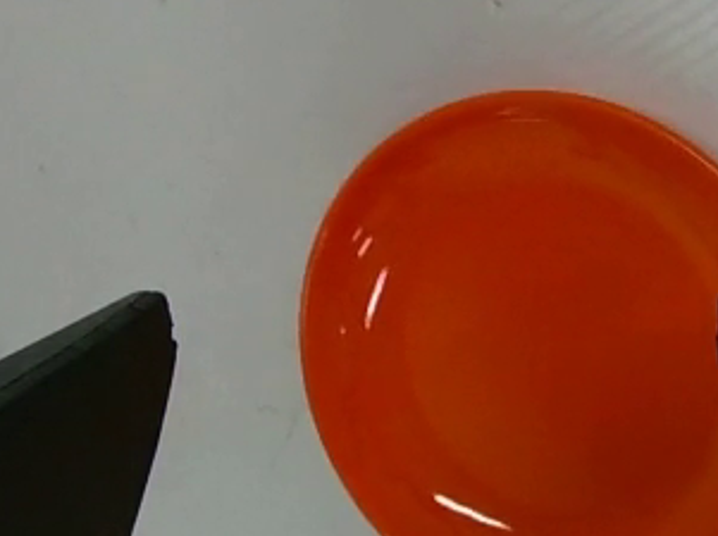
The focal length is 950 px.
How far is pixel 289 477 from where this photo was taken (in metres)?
0.329

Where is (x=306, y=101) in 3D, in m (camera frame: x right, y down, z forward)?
(-0.016, -0.053, 0.298)

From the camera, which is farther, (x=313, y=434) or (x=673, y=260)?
(x=313, y=434)

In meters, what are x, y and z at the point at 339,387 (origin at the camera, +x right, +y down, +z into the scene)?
(-0.005, 0.036, 0.299)

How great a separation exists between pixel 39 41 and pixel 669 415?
0.258 m

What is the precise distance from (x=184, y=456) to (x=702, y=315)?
0.197 meters

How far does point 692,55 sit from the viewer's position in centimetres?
23.2

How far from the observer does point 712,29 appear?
0.228 m

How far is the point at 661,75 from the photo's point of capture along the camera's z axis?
0.237 meters

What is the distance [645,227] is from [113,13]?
201 millimetres

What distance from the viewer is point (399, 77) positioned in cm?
27.9

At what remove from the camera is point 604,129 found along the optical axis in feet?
0.771

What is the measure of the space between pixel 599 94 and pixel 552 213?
0.035 meters

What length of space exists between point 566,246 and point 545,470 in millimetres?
66

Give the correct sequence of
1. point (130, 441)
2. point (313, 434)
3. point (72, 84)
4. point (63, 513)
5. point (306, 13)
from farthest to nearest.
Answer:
point (72, 84) → point (313, 434) → point (306, 13) → point (130, 441) → point (63, 513)

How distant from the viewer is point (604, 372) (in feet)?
0.841

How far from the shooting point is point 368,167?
27.3cm

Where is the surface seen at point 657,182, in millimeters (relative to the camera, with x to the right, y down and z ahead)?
(76, -22, 233)

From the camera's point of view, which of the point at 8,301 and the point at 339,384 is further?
the point at 8,301

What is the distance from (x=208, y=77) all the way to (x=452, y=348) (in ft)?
0.399

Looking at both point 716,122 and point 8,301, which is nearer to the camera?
point 716,122

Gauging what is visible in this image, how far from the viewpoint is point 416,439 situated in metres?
0.292

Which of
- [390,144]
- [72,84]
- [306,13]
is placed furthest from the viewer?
[72,84]
